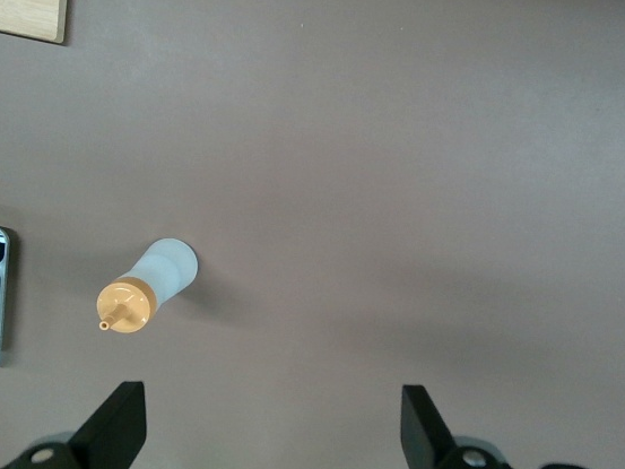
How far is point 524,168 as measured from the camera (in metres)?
0.554

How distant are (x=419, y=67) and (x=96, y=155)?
41.6cm

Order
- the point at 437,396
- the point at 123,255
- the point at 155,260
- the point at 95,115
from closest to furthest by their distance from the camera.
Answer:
the point at 155,260 < the point at 95,115 < the point at 123,255 < the point at 437,396

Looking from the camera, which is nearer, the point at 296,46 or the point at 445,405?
the point at 296,46

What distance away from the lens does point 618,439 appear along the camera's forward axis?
634 millimetres

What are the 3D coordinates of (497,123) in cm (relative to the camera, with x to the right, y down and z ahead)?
(22.9, -13.7, 54.2)

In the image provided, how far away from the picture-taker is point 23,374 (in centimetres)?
60.9

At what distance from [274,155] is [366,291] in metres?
0.215

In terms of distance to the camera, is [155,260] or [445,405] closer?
[155,260]

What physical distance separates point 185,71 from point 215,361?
1.258 ft

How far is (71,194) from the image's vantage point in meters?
0.557

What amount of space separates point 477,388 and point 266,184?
16.08 inches

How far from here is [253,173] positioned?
55.3 centimetres

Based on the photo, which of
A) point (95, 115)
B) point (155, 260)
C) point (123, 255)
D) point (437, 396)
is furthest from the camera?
point (437, 396)

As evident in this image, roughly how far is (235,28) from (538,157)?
0.406 m

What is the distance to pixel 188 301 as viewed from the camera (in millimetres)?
588

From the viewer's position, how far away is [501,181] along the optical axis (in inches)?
21.94

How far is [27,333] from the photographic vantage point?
0.597 meters

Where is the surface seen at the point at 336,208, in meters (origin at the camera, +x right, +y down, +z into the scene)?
(0.030, -0.033, 0.563)

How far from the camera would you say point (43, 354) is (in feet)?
1.978

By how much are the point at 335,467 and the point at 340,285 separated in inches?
11.14

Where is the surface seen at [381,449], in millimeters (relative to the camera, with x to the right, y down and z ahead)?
(101, 314, 637)

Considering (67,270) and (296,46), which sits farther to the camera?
(67,270)
